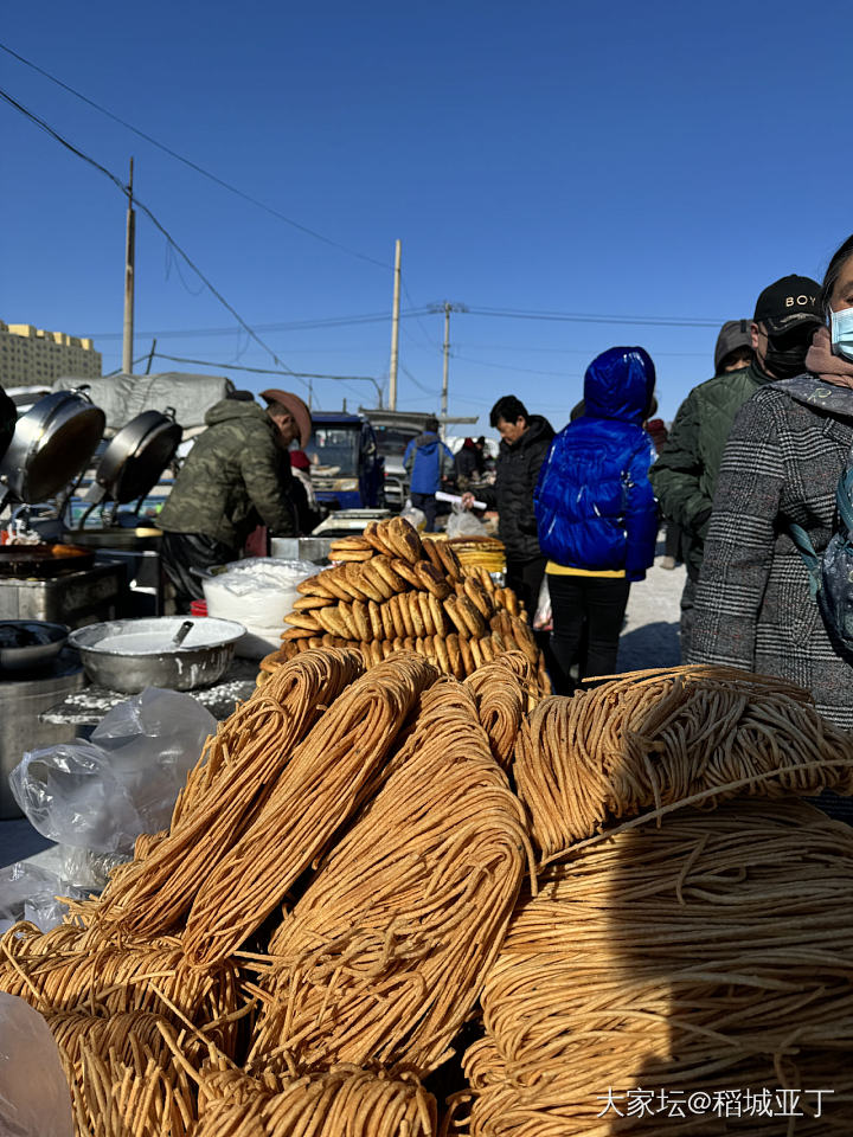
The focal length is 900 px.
Side to side, the width of the bundle of fried dough strands @ (399,911) is about 19 centimetres.
Between the black cooking pot @ (138,456) and the plastic bag @ (114,772), the one closer to the camera is the plastic bag.
Of the person wearing face mask @ (717,413) and the bundle of fried dough strands @ (399,911), the one in front from the camera's view is the bundle of fried dough strands.
Straight-line distance, the black cooking pot @ (138,456) to the person wearing face mask @ (717,413): 194 centimetres.
